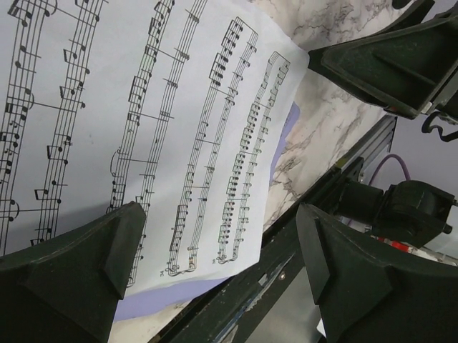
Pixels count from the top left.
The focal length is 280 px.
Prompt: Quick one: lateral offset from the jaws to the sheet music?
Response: 1.5 inches to the left

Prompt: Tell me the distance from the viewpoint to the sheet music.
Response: 6.1 inches

